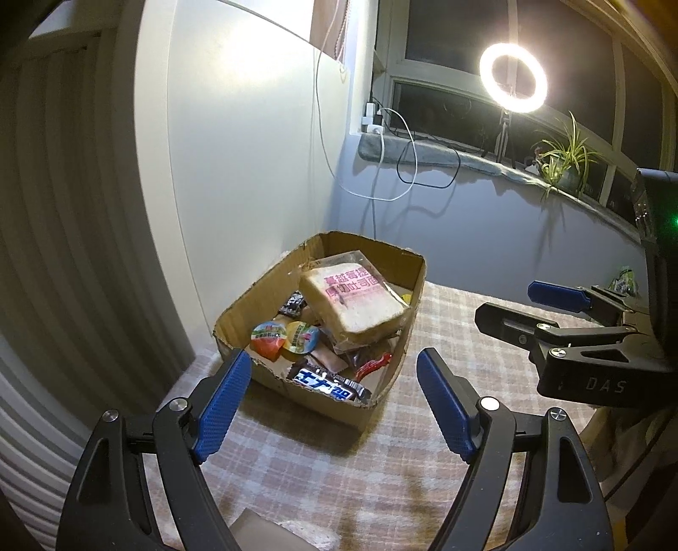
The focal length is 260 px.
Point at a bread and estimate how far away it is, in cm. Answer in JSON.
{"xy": [359, 308], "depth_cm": 26.3}
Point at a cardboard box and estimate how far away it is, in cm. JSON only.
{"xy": [403, 268], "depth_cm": 38.6}
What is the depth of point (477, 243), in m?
0.74
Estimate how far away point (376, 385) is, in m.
0.25
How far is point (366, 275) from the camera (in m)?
0.30
